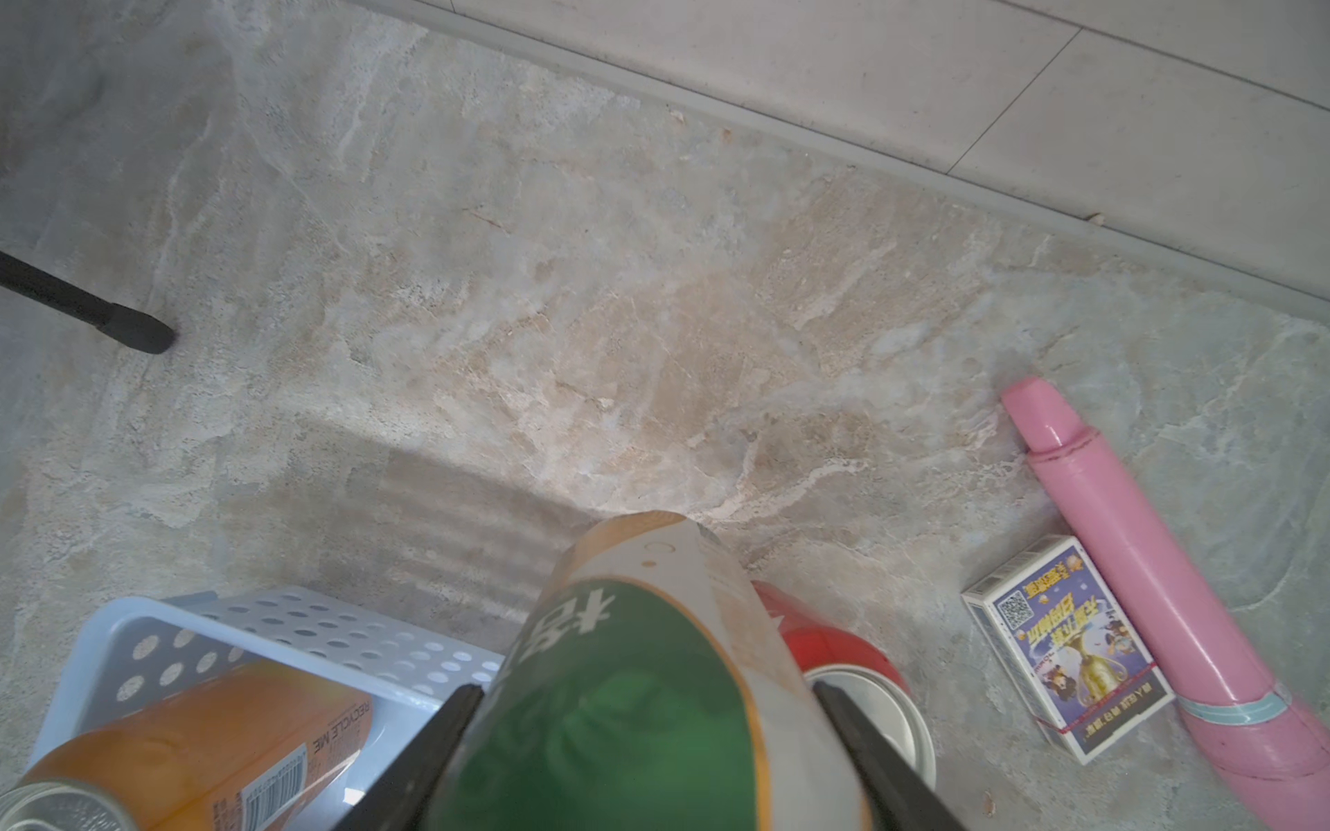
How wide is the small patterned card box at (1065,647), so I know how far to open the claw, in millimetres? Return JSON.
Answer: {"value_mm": 65}
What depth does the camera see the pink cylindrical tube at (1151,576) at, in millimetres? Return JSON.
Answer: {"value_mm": 232}
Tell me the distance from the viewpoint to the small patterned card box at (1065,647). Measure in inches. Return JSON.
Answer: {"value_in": 9.3}
